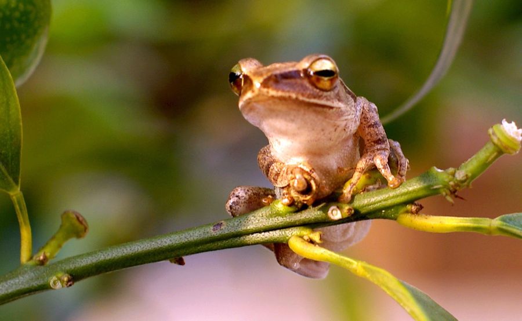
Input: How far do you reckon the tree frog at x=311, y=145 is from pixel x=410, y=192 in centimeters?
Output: 3.1
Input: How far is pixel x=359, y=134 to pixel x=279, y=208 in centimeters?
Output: 3.4
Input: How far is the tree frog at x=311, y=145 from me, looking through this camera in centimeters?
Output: 16.8
